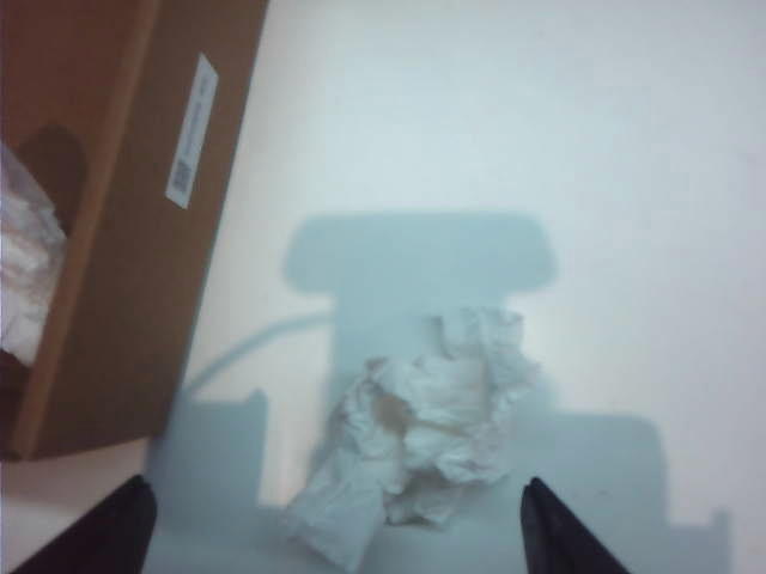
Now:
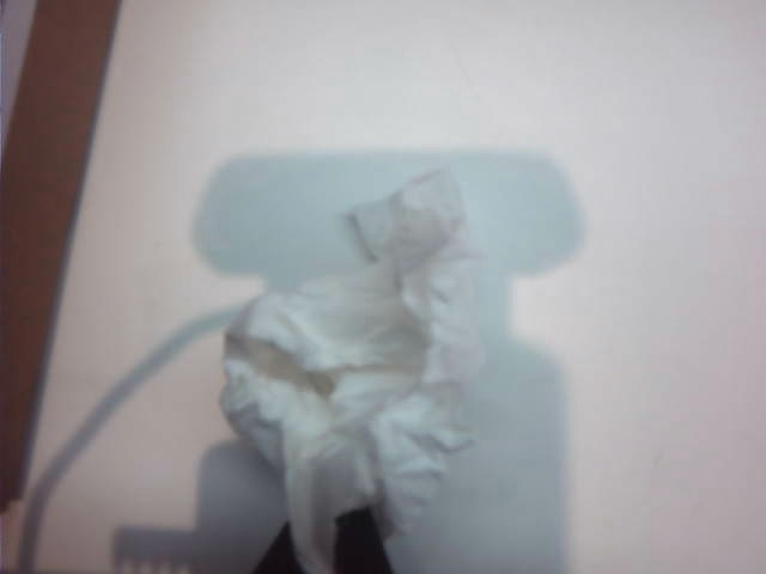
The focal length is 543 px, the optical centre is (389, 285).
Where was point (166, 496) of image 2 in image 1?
[274, 426]
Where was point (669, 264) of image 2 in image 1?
[619, 271]
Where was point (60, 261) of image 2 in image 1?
[207, 265]
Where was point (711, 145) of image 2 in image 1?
[648, 192]
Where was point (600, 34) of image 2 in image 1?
[572, 117]
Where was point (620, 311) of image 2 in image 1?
[586, 303]
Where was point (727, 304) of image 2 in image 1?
[658, 298]
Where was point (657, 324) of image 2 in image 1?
[611, 312]
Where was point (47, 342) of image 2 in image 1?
[196, 319]
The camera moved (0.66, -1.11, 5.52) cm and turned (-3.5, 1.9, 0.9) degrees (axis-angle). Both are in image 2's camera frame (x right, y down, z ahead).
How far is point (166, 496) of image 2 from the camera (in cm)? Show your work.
Match in image 1: (274, 426)
Lens distortion: small
Without the rotation = (274, 426) rotated by (3.5, -1.9, -0.9) degrees = (259, 394)
Shift in y = 394 - 496 = -102 px
Pixels from centre = 394 - 285 = 109 px
Depth = (focal length · move down - pixels from centre · move ahead) / shift = (543 · (-1.11) - 109 · 5.52) / (-102) = (-602.73 - 601.68) / (-102) = -1204.41 / (-102) = 11.8 cm
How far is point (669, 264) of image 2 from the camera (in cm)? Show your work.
Match in image 1: (619, 271)
Lens distortion: small
Without the rotation = (619, 271) rotated by (3.5, -1.9, -0.9) degrees = (598, 235)
Shift in x = 598 - 669 = -71 px
Pixels from centre = 598 - 389 = 209 px
Depth = (focal length · move right - pixels from centre · move ahead) / shift = (543 · 0.66 - 209 · 5.52) / (-71) = (358.38 - 1153.68) / (-71) = -795.3 / (-71) = 11.2 cm
